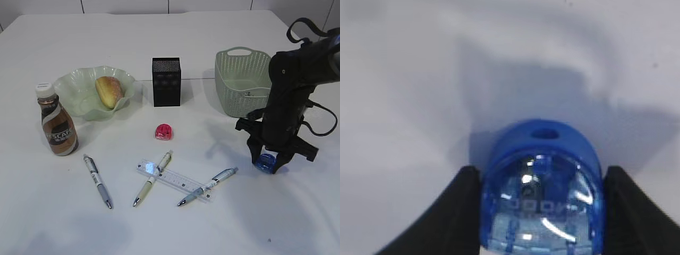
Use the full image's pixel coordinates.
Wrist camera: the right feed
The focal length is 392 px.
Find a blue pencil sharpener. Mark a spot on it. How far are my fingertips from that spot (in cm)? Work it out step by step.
Where the fingertips would meet: pixel (538, 177), depth ≈ 12.1 cm
Blue pencil sharpener: pixel (543, 194), depth ≈ 10.4 cm
Ahead = object depth - fingertip depth = 10.4 - 12.1 = -1.7 cm
Right of the fingertips ≈ 0.1 cm
Down from the fingertips ≈ 0.1 cm
Straight-line distance = √(ahead² + right² + down²) = √((-1.7)² + 0.1² + 0.1²) = 1.7 cm
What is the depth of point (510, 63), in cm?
11.3
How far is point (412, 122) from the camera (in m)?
0.118
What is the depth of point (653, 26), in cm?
10.9
